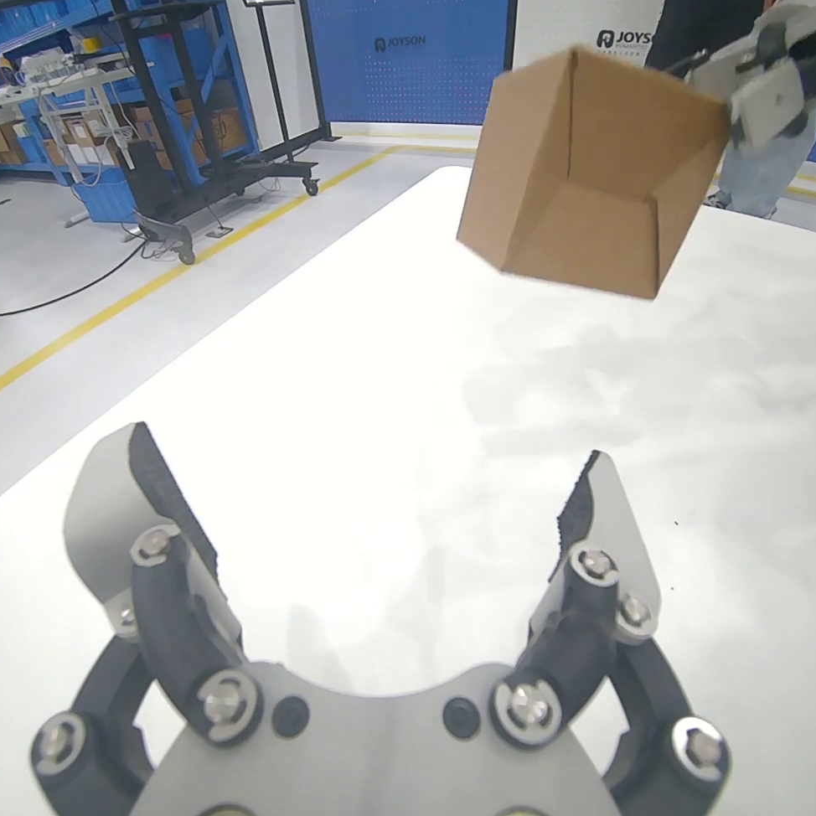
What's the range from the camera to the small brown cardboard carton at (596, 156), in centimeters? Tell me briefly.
Along the camera's viewing axis, the small brown cardboard carton at (596, 156) is 15.3 cm out.
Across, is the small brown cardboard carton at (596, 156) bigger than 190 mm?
no
